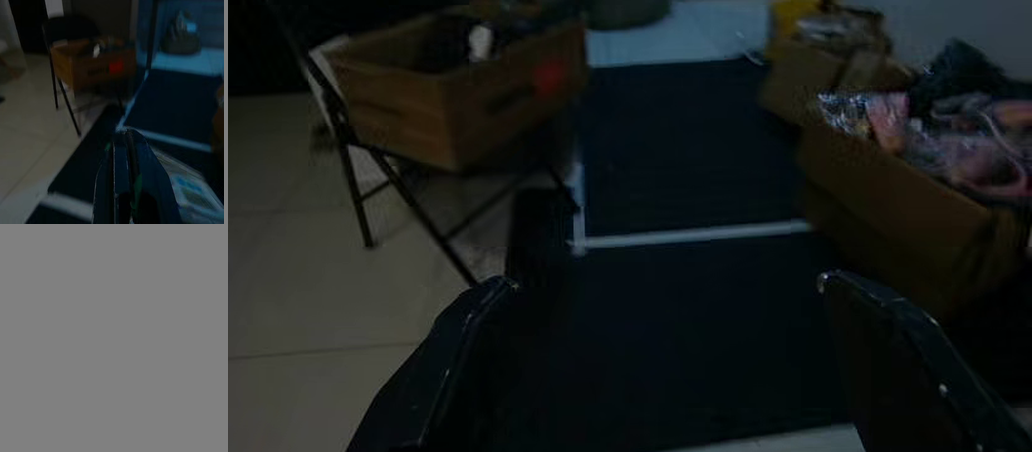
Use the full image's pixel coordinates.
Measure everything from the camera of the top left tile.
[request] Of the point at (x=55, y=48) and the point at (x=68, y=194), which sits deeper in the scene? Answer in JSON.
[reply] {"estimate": "point at (x=55, y=48)"}
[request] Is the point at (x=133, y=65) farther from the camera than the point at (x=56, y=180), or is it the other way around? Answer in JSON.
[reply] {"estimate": "point at (x=133, y=65)"}
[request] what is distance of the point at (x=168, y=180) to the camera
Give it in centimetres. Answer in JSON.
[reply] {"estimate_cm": 7.4}
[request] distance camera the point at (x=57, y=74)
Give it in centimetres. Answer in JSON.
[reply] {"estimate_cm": 123.6}
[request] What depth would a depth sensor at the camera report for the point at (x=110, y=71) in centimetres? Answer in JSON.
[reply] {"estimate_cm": 117.1}
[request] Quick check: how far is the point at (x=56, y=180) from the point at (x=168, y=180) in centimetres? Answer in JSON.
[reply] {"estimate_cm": 111.3}
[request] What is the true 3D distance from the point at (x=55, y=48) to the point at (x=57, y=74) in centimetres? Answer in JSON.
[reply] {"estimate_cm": 17.2}
